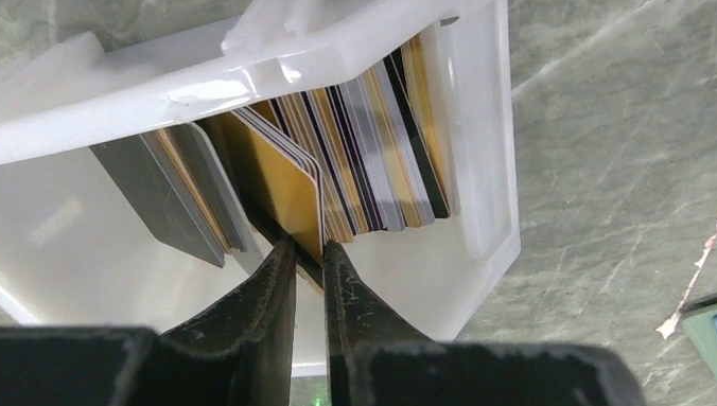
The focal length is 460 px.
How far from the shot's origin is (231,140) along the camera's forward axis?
0.146m

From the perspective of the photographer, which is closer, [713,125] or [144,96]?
[144,96]

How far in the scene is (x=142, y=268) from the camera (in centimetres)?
21.0

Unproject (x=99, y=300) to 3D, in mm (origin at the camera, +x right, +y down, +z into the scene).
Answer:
(-108, 40, 183)

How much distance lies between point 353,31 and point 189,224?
0.127m

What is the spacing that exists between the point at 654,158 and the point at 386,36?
0.156 m

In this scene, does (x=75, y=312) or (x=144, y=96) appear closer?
(x=144, y=96)

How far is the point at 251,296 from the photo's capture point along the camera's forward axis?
0.095 metres

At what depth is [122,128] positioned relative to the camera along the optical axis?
3.97 inches

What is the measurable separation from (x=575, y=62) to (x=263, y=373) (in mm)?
157

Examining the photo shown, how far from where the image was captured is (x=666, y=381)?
31.3cm

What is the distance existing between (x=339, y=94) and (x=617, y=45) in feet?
0.332

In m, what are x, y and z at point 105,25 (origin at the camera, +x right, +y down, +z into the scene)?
(-0.096, -0.067, 0.165)

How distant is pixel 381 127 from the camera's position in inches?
6.33

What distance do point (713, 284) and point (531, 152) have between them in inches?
5.44

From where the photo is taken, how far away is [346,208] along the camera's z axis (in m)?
0.186

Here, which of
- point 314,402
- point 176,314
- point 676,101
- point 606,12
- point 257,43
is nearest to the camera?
point 257,43

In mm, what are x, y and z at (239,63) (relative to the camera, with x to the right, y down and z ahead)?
(-24, -28, 91)

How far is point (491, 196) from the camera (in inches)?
6.34

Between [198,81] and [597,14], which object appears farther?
[597,14]

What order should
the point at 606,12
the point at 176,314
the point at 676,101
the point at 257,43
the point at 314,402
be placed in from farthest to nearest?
1. the point at 314,402
2. the point at 176,314
3. the point at 676,101
4. the point at 606,12
5. the point at 257,43

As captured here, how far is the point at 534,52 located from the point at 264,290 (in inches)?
5.20

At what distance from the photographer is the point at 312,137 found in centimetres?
16.4
